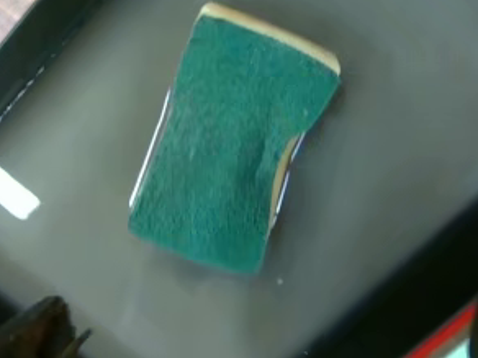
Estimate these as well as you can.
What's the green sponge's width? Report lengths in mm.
50 mm.
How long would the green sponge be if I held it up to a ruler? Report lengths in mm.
91 mm.
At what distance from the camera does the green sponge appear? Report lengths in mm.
185 mm.
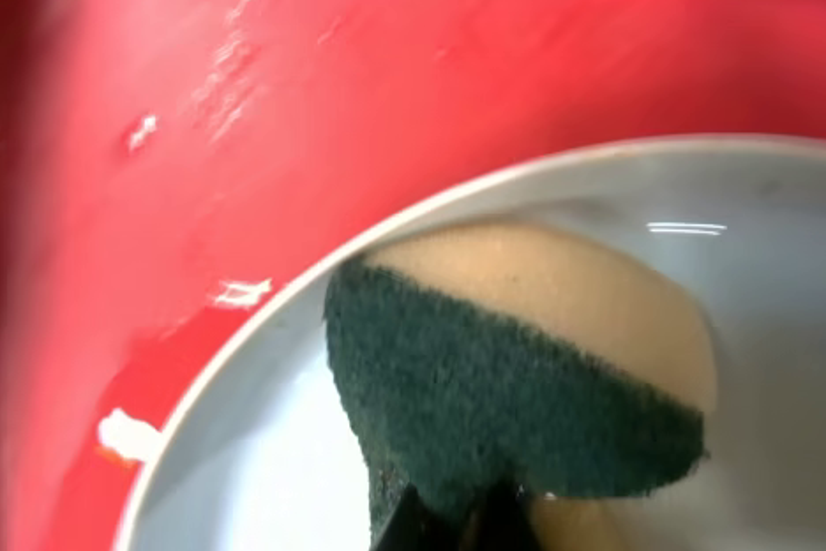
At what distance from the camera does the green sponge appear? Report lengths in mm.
88 mm.
